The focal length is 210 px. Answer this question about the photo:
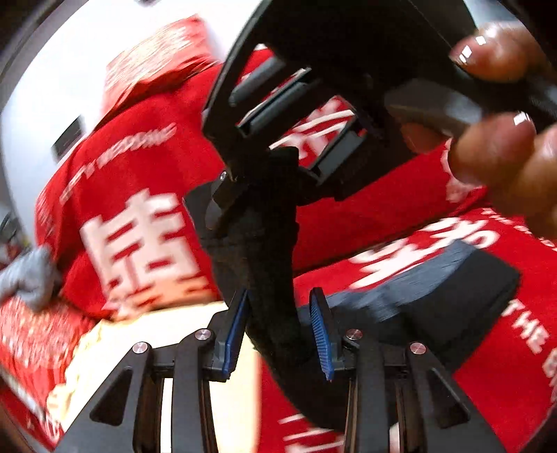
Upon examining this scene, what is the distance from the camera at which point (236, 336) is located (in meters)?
0.082

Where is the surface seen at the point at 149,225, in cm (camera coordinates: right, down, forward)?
(-29.5, -2.8, 42.1)

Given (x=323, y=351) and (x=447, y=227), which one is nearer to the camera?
(x=323, y=351)

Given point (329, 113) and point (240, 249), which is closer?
point (240, 249)

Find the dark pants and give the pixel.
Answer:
(268, 251)

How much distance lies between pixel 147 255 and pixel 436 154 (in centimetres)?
72.2

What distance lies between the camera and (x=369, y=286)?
1.145 ft

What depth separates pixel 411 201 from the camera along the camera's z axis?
0.410 meters

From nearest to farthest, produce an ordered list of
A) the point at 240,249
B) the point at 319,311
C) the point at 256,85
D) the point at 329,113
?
1. the point at 256,85
2. the point at 319,311
3. the point at 240,249
4. the point at 329,113

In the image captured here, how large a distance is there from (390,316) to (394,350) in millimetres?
210

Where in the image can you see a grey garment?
(31, 275)

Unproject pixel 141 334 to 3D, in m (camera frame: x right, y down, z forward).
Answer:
(-0.322, 0.223, 0.386)

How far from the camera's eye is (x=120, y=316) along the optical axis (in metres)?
0.426

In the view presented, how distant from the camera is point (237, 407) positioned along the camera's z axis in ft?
0.718

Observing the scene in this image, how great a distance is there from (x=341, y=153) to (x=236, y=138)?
59 mm

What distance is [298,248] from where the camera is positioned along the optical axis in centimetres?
43.6

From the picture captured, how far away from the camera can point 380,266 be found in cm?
38.7

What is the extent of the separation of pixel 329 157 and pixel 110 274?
1.855 feet

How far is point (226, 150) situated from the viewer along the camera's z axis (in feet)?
0.270
